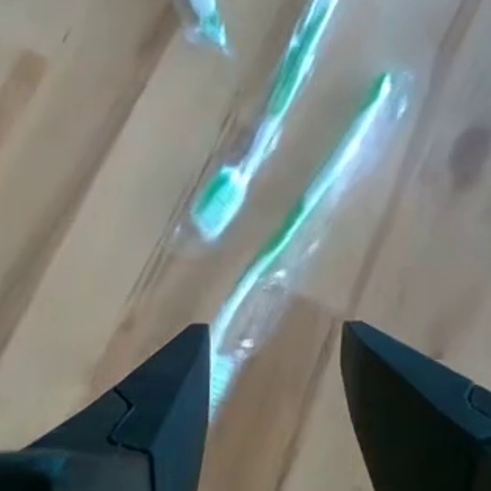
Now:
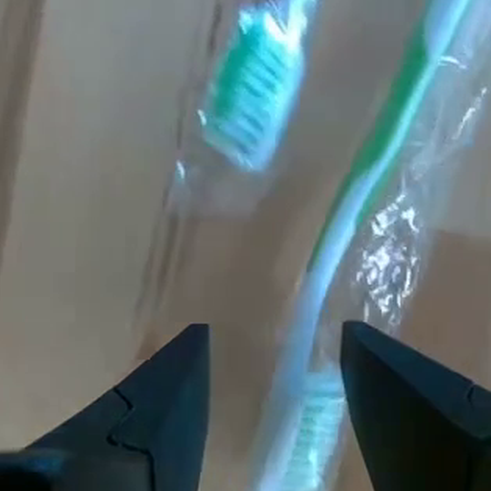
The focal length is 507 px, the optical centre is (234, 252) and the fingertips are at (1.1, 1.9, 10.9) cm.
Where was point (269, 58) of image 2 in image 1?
[230, 189]
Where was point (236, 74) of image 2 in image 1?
[215, 192]
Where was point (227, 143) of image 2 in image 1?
[203, 221]
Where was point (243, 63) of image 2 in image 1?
[217, 188]
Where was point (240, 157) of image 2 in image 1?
[205, 231]
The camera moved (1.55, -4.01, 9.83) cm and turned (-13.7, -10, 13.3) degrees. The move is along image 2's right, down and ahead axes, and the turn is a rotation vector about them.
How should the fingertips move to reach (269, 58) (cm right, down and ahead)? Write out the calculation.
Same point in image 1: (230, 189)
Lens distortion: small
Without the rotation = (230, 189) rotated by (13.7, 10, -13.3) degrees = (291, 51)
Parallax in x = 291 - 269 = 22 px
Pixels from centre = 291 - 234 = 57 px
Depth = (focal length * move right - pixels from centre * move ahead) / parallax = (507 * 1.55 - 57 * 9.83) / 22 = (785.85 - 560.31) / 22 = 225.54 / 22 = 10.3 cm
Right of the camera = (x - centre x) * depth / focal length = (269 - 234) * 10.3 / 507 = 0.7 cm
Down from the camera = (y - centre y) * depth / focal length = (58 - 252) * 10.3 / 507 = -3.9 cm
From the fingertips = (right, down, depth) - fingertips = (0.7, -3.9, 10.3) - (1.1, 1.9, 10.9) = (-0.4, -5.8, -0.6) cm
Between the fingers? no
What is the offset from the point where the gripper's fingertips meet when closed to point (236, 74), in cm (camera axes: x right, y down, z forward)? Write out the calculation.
Same point in image 1: (215, 192)
Lens distortion: small
Without the rotation = (215, 192) rotated by (13.7, 10, -13.3) degrees = (276, 59)
Parallax in x = 276 - 236 = 40 px
Pixels from centre = 276 - 234 = 42 px
Depth = (focal length * move right - pixels from centre * move ahead) / parallax = (507 * 1.55 - 42 * 9.83) / 40 = (785.85 - 412.86) / 40 = 372.99 / 40 = 9.3 cm
Right of the camera = (x - centre x) * depth / focal length = (236 - 234) * 9.3 / 507 = 0.0 cm
Down from the camera = (y - centre y) * depth / focal length = (74 - 252) * 9.3 / 507 = -3.3 cm
From the fingertips = (right, down, depth) - fingertips = (0.0, -3.3, 9.3) - (1.1, 1.9, 10.9) = (-1.1, -5.2, -1.6) cm
Between the fingers? no
